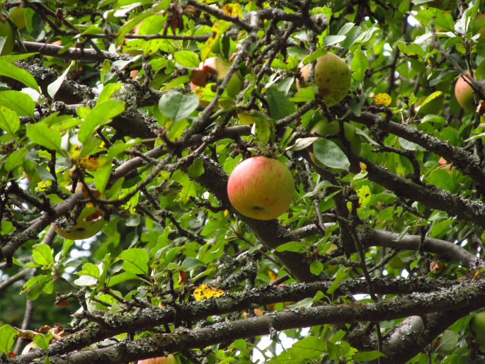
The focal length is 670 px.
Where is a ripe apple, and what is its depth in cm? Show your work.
Pixel: (261, 188)
Edge pixels: (227, 185), (294, 191)
Apparent size = √((294 − 227)² + (191 − 185)²) = 67 px
True size ≈ 7.1 cm
Distance = focal length × true size / apparent size = 670 × 7.1 / 67 = 71.0 cm
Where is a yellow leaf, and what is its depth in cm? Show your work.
Pixel: (206, 292)
Edge pixels: (193, 293), (223, 291)
Apparent size = √((223 − 193)² + (293 − 291)²) = 30 px
True size ≈ 4.0 cm
Distance = focal length × true size / apparent size = 670 × 4.0 / 30 = 89.3 cm
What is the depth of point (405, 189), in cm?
84.1
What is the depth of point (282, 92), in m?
0.707
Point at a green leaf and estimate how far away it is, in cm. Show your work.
Pixel: (100, 117)
Edge pixels: (77, 135), (121, 100)
Apparent size = √((121 − 77)² + (135 − 100)²) = 56 px
True size ≈ 5.0 cm
Distance = focal length × true size / apparent size = 670 × 5.0 / 56 = 59.8 cm
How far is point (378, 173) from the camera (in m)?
0.821
